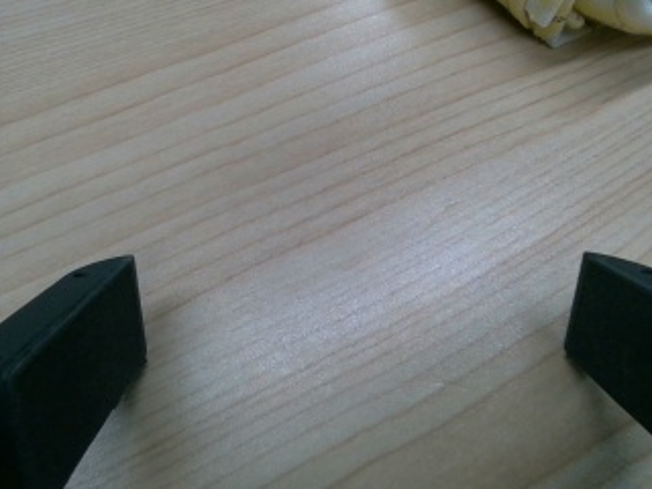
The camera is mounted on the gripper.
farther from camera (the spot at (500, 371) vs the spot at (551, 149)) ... the spot at (551, 149)
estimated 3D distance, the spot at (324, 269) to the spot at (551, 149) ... 2.8 in
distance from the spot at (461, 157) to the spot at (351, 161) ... 1.2 in
